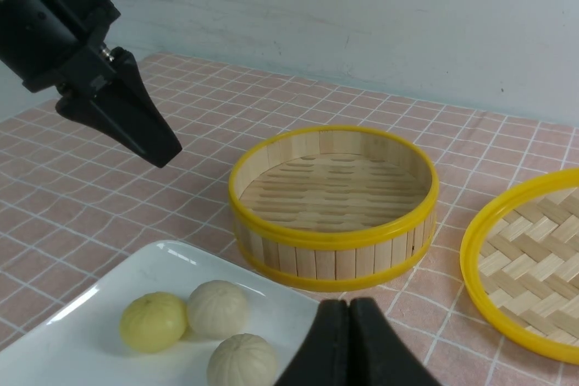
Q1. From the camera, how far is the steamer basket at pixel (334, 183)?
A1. 58.9 cm

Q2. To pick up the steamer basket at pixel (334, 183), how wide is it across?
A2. 19.6 cm

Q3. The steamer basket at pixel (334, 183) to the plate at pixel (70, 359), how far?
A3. 32.1 cm

